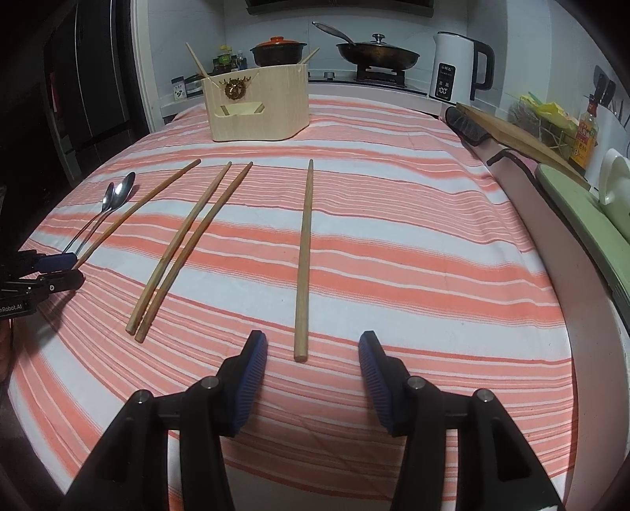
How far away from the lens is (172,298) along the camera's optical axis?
0.474 ft

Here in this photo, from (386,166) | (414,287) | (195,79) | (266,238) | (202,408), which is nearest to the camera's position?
(202,408)

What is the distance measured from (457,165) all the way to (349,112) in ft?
1.06

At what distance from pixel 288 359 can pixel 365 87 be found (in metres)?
0.74

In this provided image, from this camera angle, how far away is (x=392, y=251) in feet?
0.55

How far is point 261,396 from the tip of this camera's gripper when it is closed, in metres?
0.04

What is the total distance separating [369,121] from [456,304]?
426 mm

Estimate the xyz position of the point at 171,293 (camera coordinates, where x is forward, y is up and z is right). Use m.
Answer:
(0.148, -0.015, -0.096)

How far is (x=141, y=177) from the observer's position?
294mm

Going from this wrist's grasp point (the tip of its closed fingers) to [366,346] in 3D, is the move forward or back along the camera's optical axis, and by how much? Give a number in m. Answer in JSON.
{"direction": "back", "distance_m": 0.023}

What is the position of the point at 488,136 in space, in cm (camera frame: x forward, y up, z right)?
(24.0, 19.8, 26.1)

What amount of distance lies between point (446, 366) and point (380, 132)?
0.39 metres

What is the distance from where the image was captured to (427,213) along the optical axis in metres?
0.20

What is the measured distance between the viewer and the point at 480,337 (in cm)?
11.6

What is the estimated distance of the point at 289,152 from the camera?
0.29 metres

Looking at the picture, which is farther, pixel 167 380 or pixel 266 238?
pixel 266 238

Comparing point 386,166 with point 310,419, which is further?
point 386,166

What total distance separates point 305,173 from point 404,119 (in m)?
0.38

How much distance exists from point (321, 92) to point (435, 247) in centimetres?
64.5

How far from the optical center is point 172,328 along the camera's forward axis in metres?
0.13

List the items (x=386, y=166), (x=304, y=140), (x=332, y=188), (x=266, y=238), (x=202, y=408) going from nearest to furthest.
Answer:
(x=202, y=408) < (x=266, y=238) < (x=332, y=188) < (x=386, y=166) < (x=304, y=140)

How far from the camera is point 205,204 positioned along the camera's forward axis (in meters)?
0.22

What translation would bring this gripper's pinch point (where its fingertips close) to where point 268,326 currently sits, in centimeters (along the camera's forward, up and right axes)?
(0.3, 0.6, -2.5)

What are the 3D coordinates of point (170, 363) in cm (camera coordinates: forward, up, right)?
(11.4, -5.2, -8.0)

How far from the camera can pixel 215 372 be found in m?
0.11

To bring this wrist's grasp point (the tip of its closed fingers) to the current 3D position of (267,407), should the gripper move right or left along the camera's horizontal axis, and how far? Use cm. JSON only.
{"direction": "left", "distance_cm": 2.2}

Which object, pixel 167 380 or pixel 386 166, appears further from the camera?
pixel 386 166
